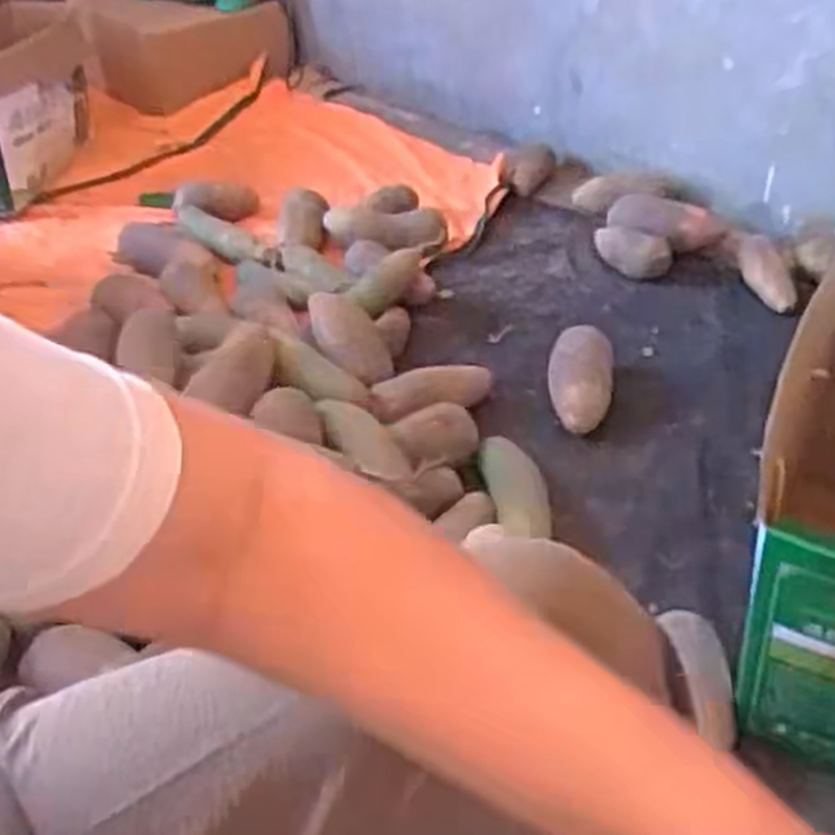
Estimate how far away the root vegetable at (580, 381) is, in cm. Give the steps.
Edges: (580, 325), (580, 437)
Physical span ≈ 14.3 cm
Span in the image = 437 - 325 = 112 px
Focal length ≈ 980 px
Depth = focal length × physical span / span in the image = 980 × 14.3 / 112 = 125.1 cm
